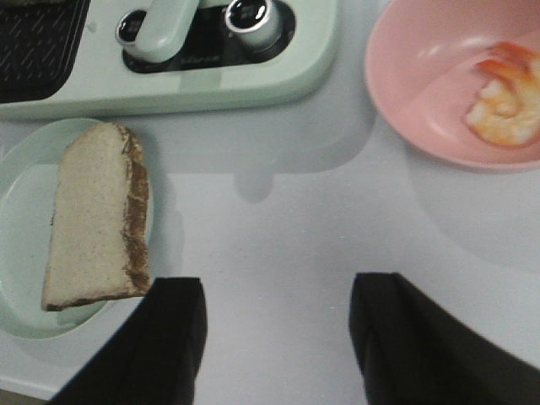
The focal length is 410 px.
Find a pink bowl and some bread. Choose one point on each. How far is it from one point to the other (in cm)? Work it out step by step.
Pink bowl: pixel (426, 44), depth ≈ 28.4 cm
Bread: pixel (98, 252), depth ≈ 29.4 cm
Offset across the image ≈ 26.8 cm
Depth offset = 29.4 - 28.4 = 1.0 cm
Distance = sqrt(offset across the image^2 + depth offset^2) = sqrt(26.8^2 + 1.0^2) = 26.8 cm
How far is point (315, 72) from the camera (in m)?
0.271
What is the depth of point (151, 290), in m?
0.103
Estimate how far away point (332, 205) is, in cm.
29.5
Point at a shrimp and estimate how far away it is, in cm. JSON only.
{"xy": [503, 117], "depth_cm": 26.0}
